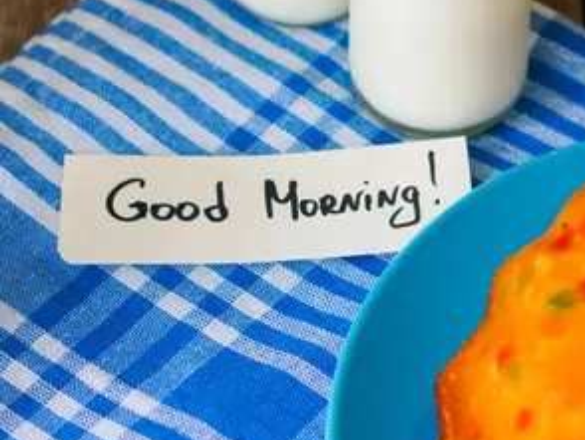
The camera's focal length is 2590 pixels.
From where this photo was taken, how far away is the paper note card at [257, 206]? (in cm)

81.2

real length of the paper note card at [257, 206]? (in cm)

12.8

